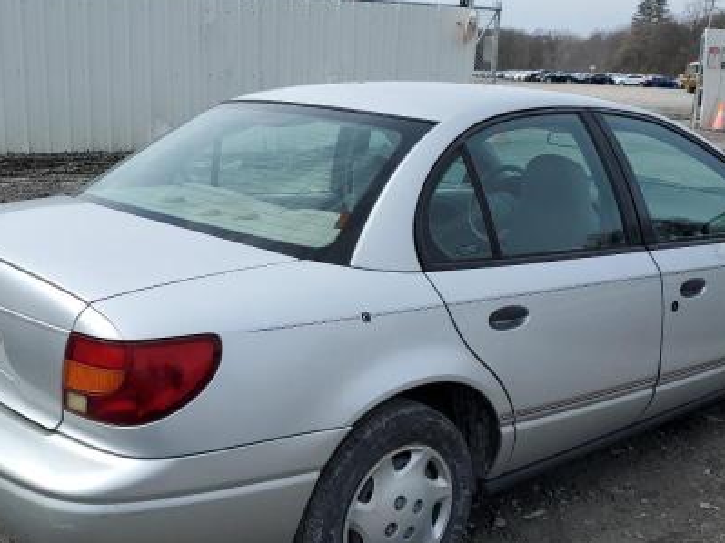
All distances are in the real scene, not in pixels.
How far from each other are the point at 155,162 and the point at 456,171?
120 centimetres

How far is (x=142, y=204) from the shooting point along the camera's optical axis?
330 centimetres

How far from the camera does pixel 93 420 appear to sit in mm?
2401

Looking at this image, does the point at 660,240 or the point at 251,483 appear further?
the point at 660,240

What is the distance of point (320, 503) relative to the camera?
2.68 meters

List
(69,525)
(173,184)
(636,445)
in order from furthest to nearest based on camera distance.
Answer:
(636,445) → (173,184) → (69,525)

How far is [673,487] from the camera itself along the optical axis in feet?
13.1

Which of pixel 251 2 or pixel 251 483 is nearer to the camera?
pixel 251 483

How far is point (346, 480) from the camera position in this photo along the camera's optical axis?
8.86 feet

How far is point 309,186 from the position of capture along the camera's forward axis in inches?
125

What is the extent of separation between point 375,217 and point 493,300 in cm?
47

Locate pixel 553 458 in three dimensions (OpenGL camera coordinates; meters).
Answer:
(0.70, -0.69, -3.48)

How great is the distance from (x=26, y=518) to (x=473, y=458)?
1.45 meters

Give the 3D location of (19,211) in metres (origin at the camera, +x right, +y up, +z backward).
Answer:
(-1.14, 0.20, -3.26)

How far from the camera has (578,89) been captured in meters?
46.0

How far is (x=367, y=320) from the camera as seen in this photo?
8.83ft

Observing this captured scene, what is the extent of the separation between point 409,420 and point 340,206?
697mm

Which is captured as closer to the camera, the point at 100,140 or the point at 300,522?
the point at 300,522

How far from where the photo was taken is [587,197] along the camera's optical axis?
3.57 metres

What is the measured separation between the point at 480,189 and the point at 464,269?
0.35 m

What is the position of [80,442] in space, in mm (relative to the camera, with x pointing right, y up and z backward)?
(-712, -433, -2434)

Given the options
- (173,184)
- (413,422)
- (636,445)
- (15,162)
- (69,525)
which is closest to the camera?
(69,525)

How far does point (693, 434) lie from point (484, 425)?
186 centimetres
